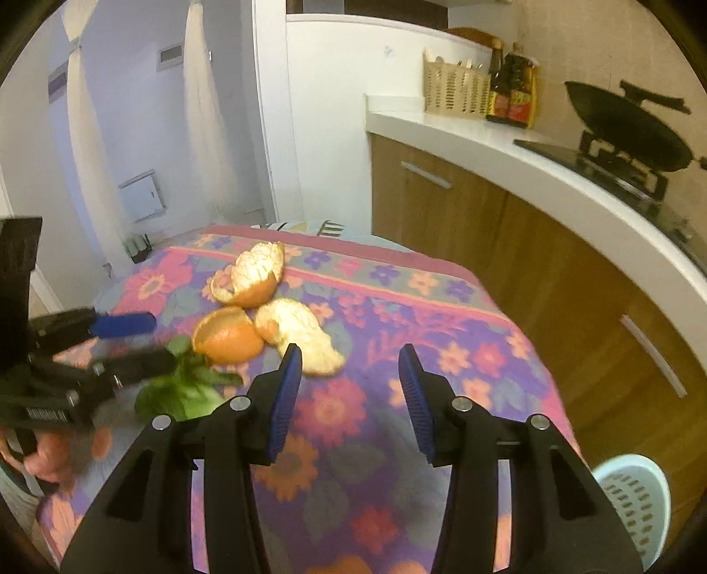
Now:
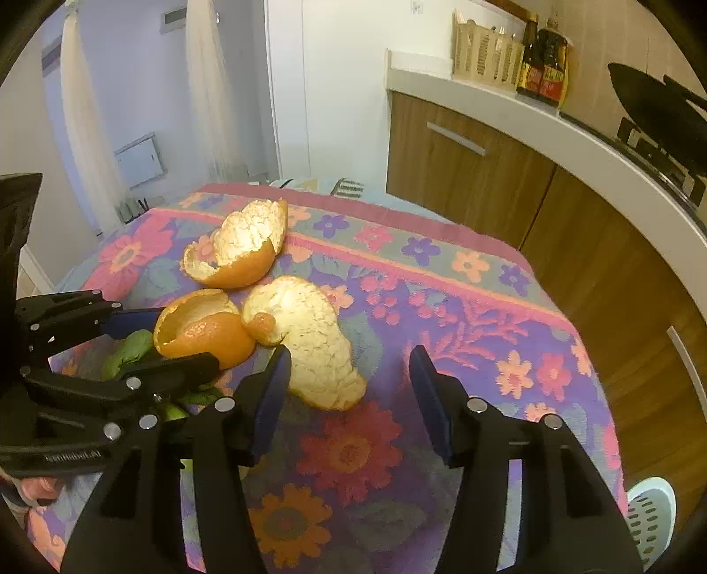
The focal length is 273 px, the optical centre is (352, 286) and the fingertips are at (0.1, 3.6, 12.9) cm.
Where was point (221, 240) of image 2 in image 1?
[236, 273]
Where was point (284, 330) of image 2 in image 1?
[284, 333]
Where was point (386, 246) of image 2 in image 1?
[358, 273]
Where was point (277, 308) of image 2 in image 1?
[278, 319]
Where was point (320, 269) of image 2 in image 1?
[309, 292]
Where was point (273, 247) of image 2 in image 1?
[275, 277]
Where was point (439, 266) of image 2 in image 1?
[397, 284]
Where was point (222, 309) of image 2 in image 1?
[241, 320]
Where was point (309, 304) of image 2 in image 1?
[300, 316]
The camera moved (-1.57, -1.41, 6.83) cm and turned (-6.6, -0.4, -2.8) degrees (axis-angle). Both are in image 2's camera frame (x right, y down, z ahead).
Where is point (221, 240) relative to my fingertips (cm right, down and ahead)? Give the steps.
In image 1: (236, 273)
Lens distortion: too large to triangulate
Depth ≈ 17.2 cm
Right of the camera ≈ -9.1 cm
Down from the camera ≈ -3.2 cm
From the fingertips = (right, down, depth) − fingertips = (-9.1, -3.2, 17.2) − (0.1, 3.6, 12.9) = (-9.2, -6.8, 4.3) cm
Between the fingers? no
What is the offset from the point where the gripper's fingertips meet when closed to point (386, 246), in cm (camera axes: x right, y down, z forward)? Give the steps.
In image 1: (358, 273)
Lens distortion: small
Without the rotation = (358, 273) rotated by (6.6, 0.4, 2.8) degrees = (361, 242)
Shift in x = 361 − 386 = -25 px
Pixels from centre = 361 − 352 = 9 px
Depth = (focal length × move right − pixels from centre × move ahead) / shift = (273 × (-1.57) − 9 × 6.83) / (-25) = (-428.61 − 61.47) / (-25) = -490.08 / (-25) = 19.6 cm
Right of the camera = (x − centre x) × depth / focal length = (386 − 352) × 19.6 / 273 = 2.4 cm
Down from the camera = (y − centre y) × depth / focal length = (246 − 286) × 19.6 / 273 = -2.9 cm
From the fingertips = (right, down, depth) − fingertips = (2.4, -2.9, 19.6) − (0.1, 3.6, 12.9) = (2.3, -6.5, 6.7) cm
Between the fingers? no
